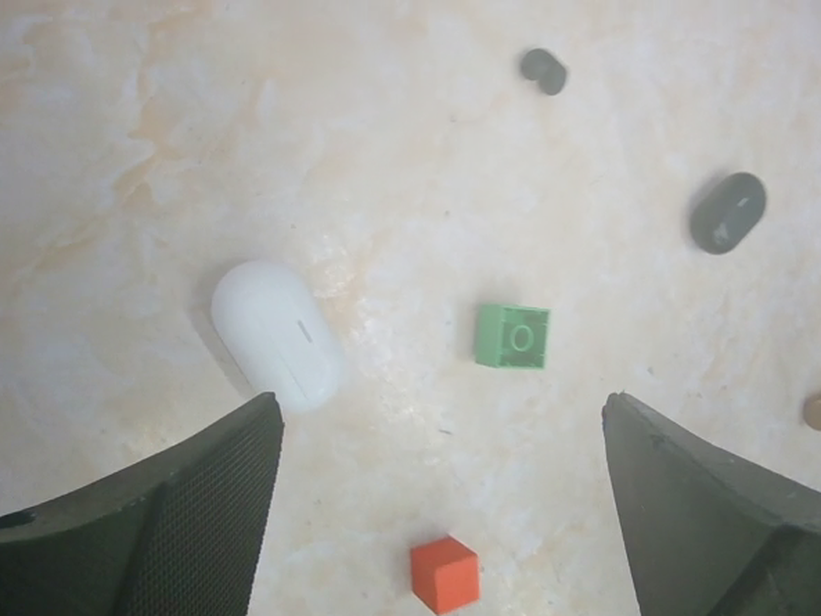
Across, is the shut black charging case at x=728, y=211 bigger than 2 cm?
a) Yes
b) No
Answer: a
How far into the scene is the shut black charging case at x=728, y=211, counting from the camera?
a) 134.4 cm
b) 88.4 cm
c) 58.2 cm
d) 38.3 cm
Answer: d
